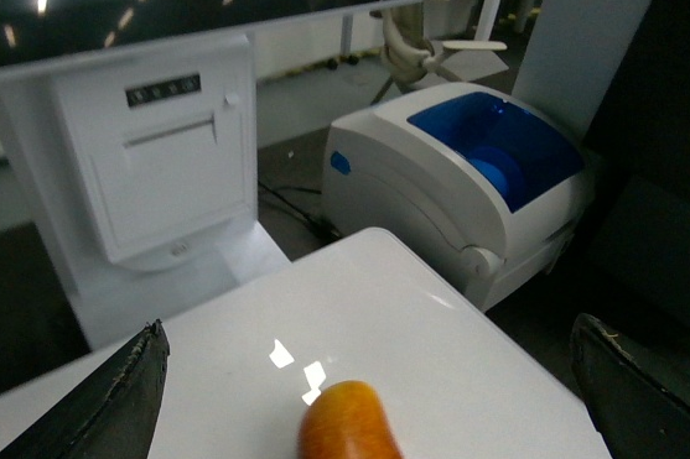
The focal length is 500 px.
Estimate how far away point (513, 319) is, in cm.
52.4
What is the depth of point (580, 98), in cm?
47.1
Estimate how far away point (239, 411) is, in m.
0.33
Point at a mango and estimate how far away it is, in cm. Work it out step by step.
Position in the image: (354, 455)
Edges: (300, 451), (396, 444)
Span in the image = √((396 − 300)² + (451 − 444)²) = 96 px
True span ≈ 5.4 cm
Distance = focal length × true span ÷ span in the image = 500 × 5.4 ÷ 96 = 28.1 cm
